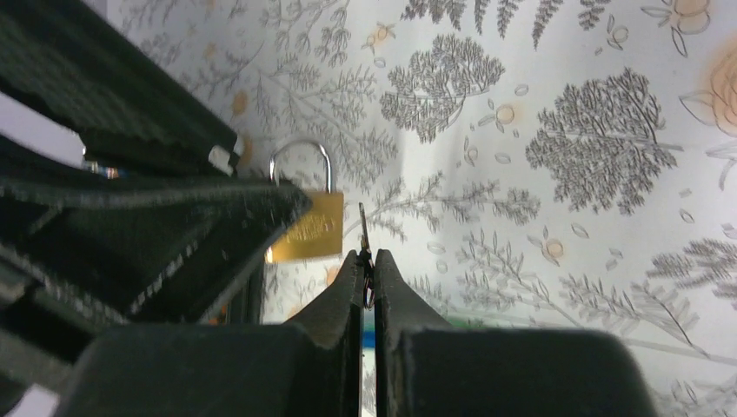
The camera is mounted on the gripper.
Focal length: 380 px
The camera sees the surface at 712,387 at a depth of 6.0 inches.
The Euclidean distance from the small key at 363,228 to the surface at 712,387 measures 7.0 inches.
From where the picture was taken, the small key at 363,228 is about 9.2 inches away.
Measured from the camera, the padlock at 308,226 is 6.7 inches away.
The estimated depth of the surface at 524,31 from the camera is 7.3 inches.
